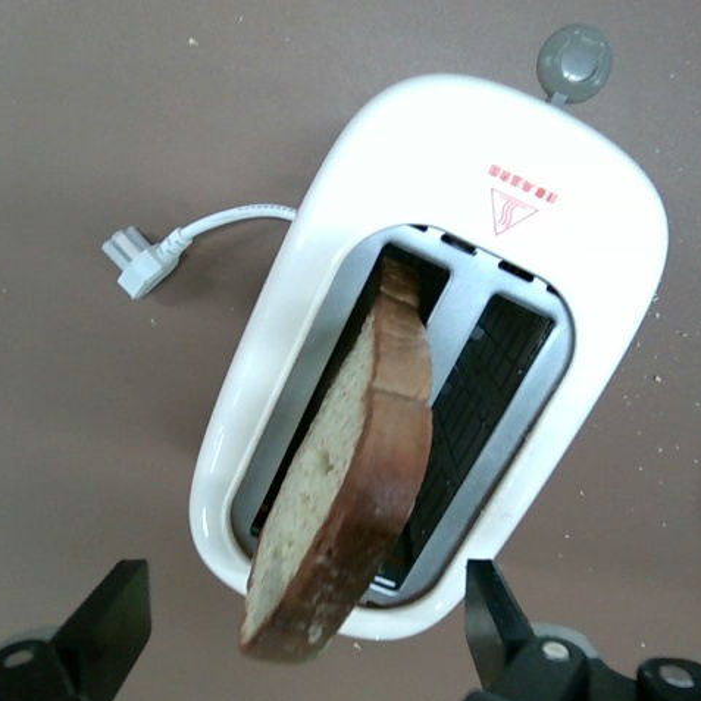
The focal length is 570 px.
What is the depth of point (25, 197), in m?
0.345
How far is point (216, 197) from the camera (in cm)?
34.1
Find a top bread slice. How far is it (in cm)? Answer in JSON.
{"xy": [344, 503], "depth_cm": 13.5}
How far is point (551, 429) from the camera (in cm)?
20.9
